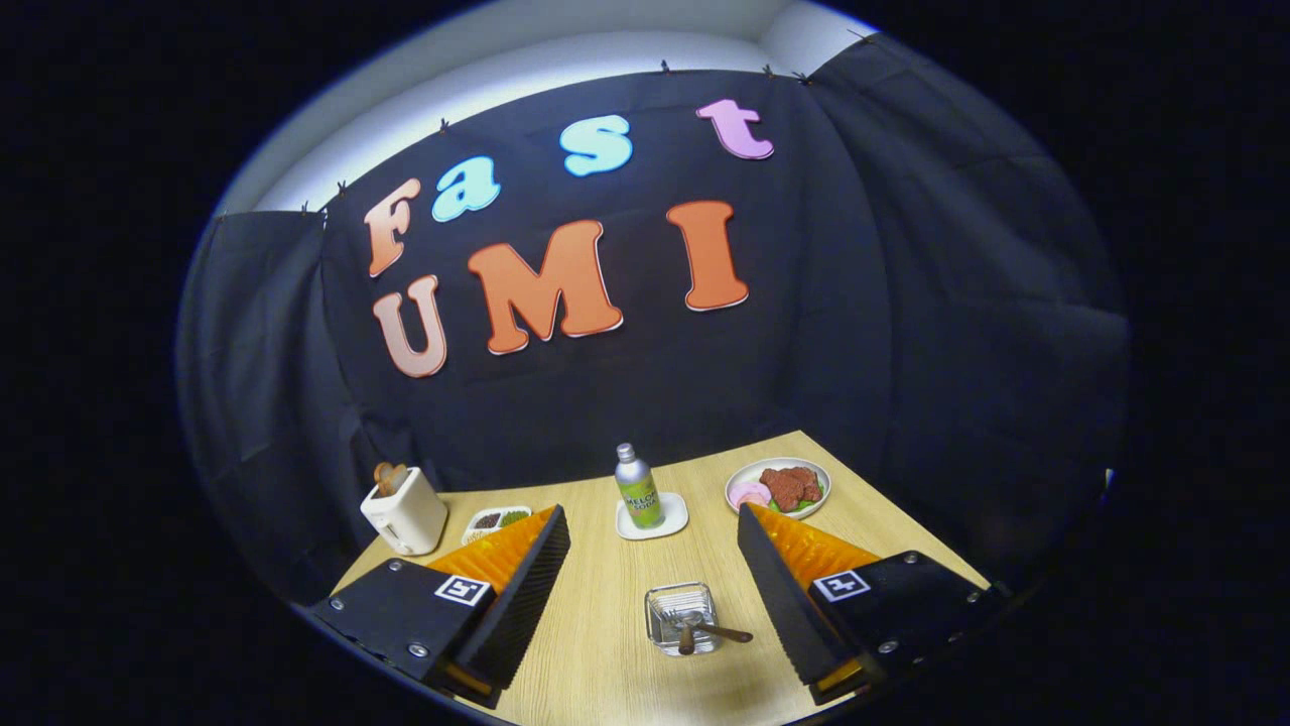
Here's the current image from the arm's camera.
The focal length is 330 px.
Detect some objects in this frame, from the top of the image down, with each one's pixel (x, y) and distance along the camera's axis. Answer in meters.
1. blue letter: [597, 144]; 0.663 m
2. blue letter: [470, 185]; 0.670 m
3. orange letter: [570, 265]; 0.743 m
4. orange letter: [715, 283]; 0.770 m
5. orange letter: [425, 363]; 0.795 m
6. green silver bottle: [634, 479]; 0.501 m
7. brown meat: [786, 489]; 0.523 m
8. pink round food slice: [752, 491]; 0.559 m
9. white round plate: [675, 512]; 0.573 m

